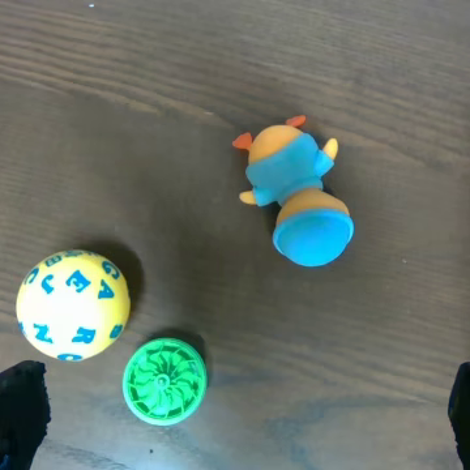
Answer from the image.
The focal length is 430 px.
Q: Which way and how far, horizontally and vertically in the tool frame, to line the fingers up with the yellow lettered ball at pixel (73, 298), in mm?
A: 94mm to the left / 62mm down
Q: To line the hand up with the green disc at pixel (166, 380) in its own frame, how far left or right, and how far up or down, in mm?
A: 47mm to the left / 121mm down
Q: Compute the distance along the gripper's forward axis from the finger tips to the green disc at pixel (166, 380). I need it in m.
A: about 0.122m
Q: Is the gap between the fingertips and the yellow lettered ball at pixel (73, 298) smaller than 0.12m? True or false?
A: false
